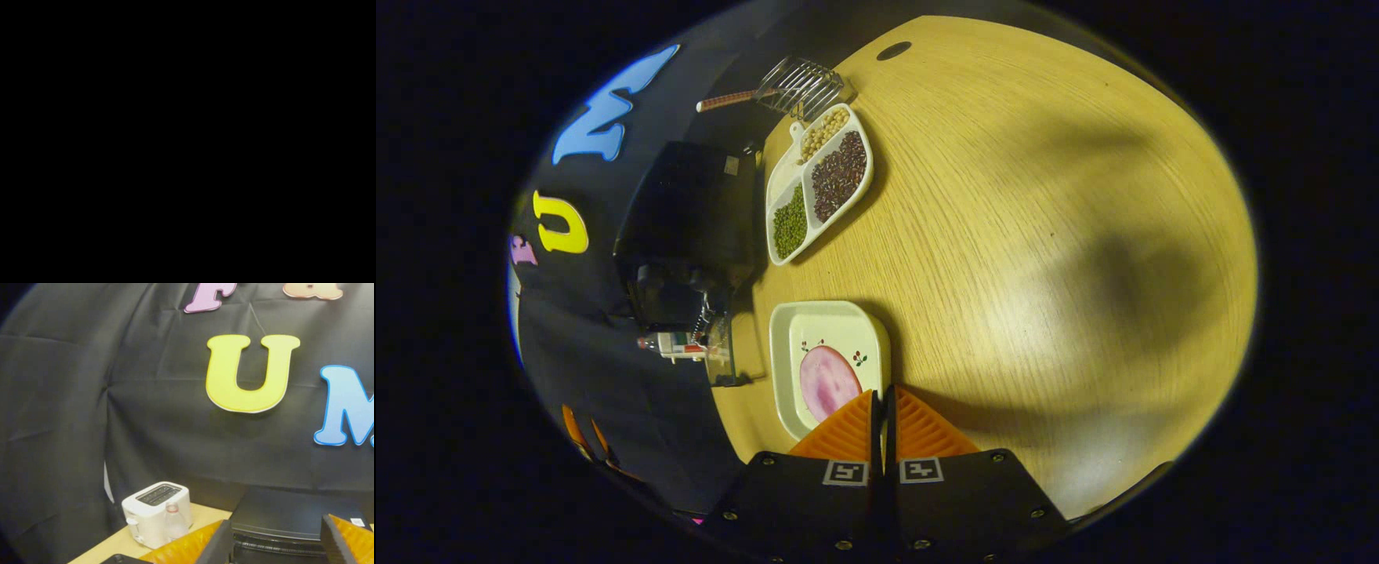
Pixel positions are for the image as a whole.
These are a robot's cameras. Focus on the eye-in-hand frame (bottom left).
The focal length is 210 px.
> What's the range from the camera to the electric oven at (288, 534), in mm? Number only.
317
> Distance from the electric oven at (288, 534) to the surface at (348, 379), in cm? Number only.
58
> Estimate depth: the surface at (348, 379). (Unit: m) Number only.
0.49
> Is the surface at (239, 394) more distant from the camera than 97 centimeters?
no
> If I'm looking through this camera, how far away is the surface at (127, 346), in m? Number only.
0.91
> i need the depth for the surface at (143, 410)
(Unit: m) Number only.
0.88
